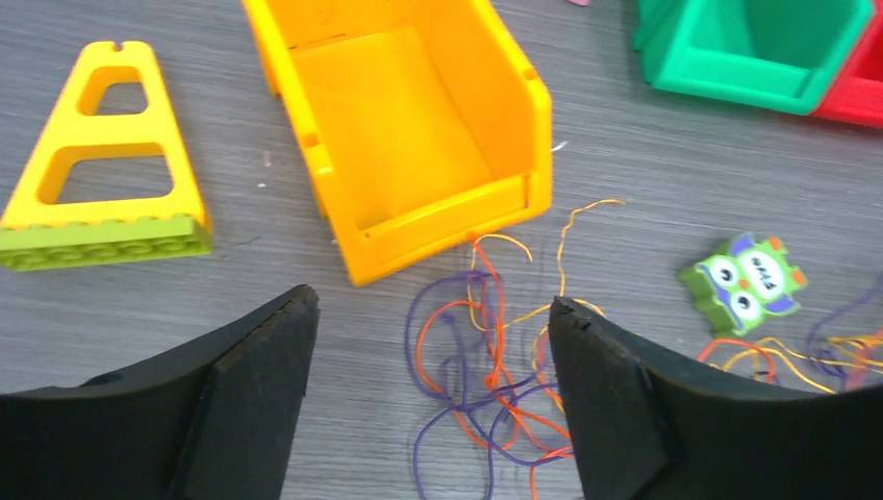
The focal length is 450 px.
[request] Tell me whether the owl block near (745,281) or the orange bin near (417,125) is closer to the end effector's fingertips. Answer in a sentence.
[reply] The closer one is the orange bin.
